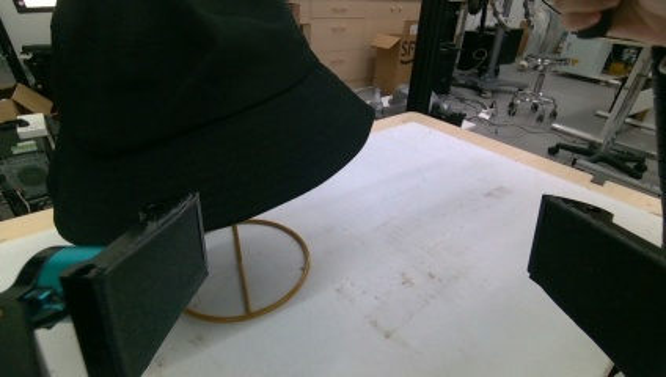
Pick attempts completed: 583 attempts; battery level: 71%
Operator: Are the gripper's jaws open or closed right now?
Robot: Wide open
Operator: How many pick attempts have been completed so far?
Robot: 583 attempts
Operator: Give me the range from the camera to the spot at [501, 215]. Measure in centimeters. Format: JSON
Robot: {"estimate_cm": 49.4}
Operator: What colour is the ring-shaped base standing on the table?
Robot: The ring-shaped base is a golden yellow-brown.
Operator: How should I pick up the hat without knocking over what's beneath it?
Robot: Lift it gently straight up
